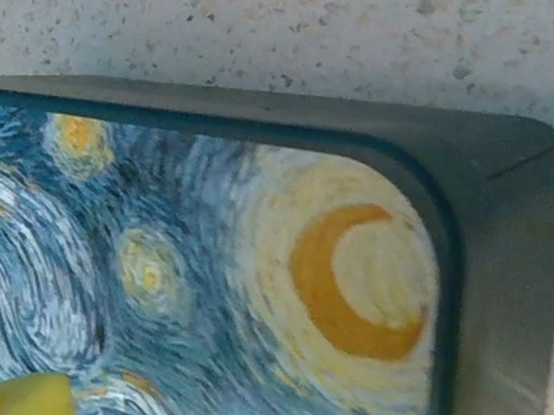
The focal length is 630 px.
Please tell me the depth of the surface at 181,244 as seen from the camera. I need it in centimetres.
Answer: I'd estimate 9.4 cm.
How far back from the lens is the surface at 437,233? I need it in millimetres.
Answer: That's 70 mm.
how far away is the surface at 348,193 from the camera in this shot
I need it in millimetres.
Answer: Close to 75 mm.
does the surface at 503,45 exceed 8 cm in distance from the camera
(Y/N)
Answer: Y
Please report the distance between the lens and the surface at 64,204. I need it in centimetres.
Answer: Roughly 10.9 cm.
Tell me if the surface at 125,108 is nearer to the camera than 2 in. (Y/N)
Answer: N
